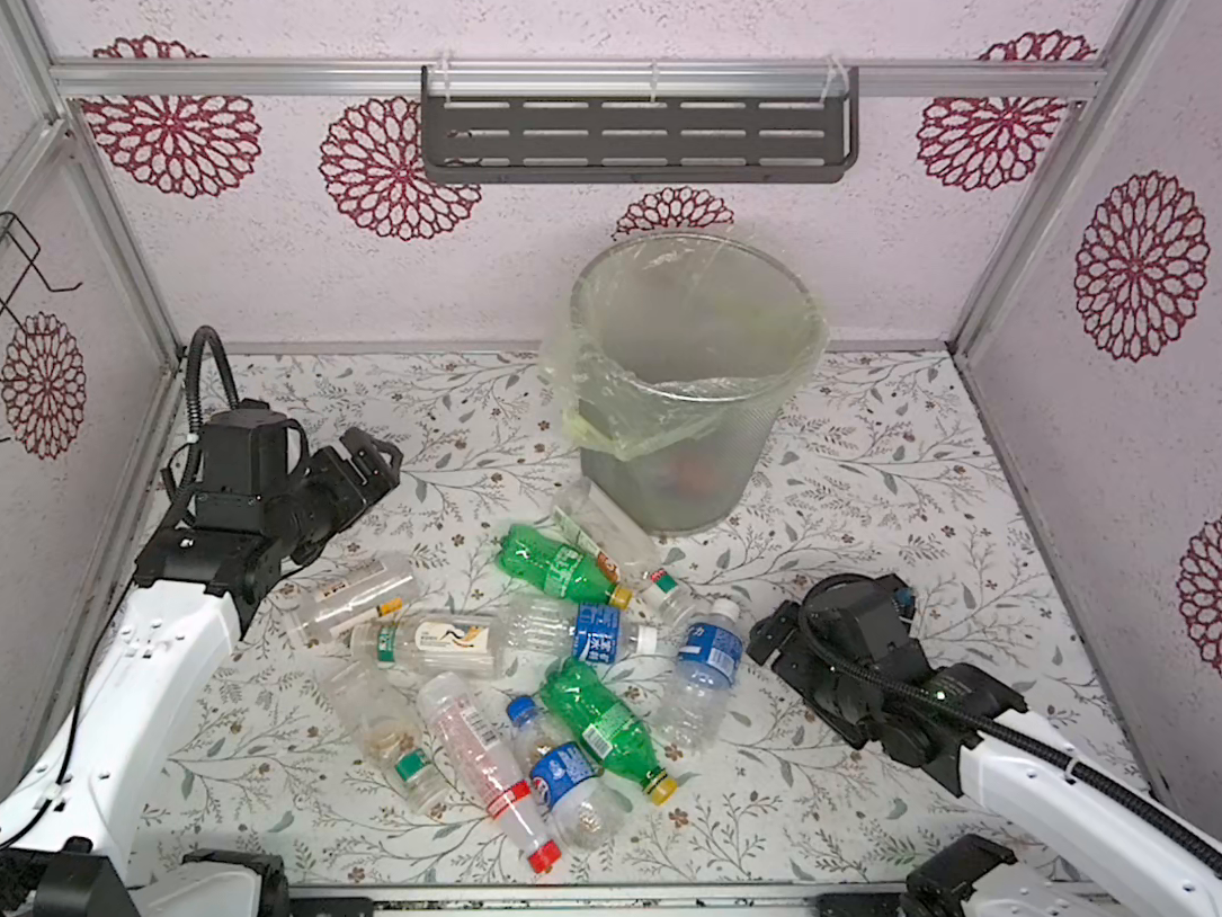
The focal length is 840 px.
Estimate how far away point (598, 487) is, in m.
1.01
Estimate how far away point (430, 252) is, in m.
1.16
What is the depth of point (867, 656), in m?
0.65
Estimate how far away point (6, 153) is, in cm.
90.3
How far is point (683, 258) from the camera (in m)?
0.97
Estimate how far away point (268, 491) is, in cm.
63.7
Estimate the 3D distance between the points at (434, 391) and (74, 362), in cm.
45.3
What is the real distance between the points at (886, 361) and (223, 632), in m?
1.02
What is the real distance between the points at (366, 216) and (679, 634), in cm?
66.3
